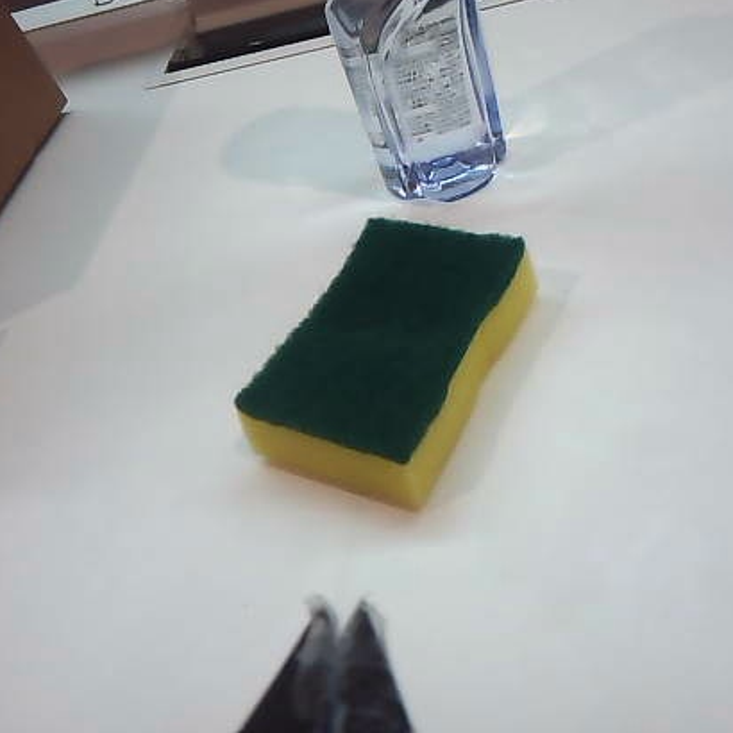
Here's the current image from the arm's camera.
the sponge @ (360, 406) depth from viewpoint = 26.5 centimeters
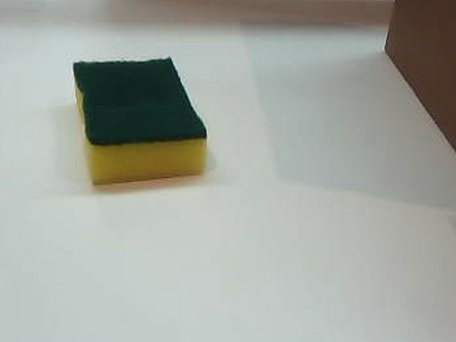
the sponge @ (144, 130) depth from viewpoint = 34.4 centimeters
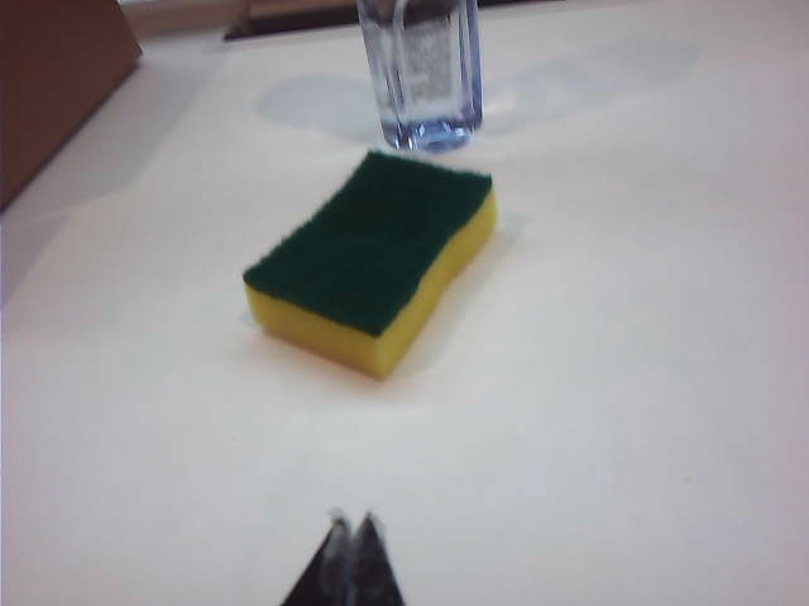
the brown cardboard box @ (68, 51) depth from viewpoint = 41.1 centimeters
